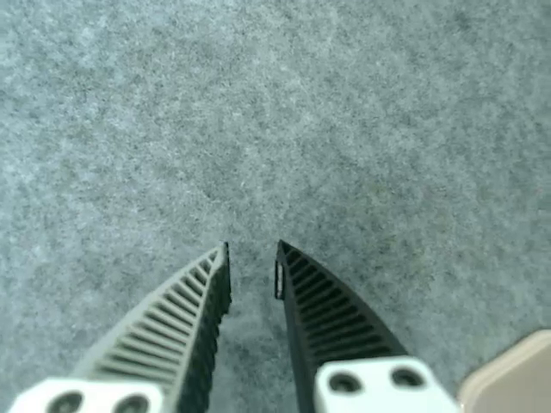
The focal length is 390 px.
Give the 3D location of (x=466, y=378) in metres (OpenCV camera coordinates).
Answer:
(0.079, 0.070, 0.160)

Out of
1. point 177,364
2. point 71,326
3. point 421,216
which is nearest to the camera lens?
point 177,364

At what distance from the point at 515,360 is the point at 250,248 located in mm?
124

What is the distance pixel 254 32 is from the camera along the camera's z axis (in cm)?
15.9

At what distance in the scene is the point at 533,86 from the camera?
186mm

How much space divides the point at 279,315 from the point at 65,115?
0.107 meters

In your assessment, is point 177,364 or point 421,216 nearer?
point 177,364

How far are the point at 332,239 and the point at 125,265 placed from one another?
78mm

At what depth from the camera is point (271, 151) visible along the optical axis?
0.503 ft

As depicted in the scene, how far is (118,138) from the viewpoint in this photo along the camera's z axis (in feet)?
0.474

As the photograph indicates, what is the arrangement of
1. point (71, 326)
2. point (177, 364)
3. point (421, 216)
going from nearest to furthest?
point (177, 364)
point (71, 326)
point (421, 216)

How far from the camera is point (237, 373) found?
141 mm

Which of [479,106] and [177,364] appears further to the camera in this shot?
[479,106]

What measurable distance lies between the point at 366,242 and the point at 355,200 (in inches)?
0.69

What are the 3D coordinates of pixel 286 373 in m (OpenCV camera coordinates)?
(0.004, 0.061, 0.145)

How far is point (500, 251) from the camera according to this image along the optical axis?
17.1 cm

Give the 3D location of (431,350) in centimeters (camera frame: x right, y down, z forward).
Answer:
(6.4, 5.7, 15.8)

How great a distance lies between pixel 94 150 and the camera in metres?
0.143

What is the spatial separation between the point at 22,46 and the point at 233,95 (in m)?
0.077

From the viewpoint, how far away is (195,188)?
0.148 m

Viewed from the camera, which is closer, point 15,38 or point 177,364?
point 177,364

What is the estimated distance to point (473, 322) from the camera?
164 mm

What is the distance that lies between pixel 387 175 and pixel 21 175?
13.9 cm
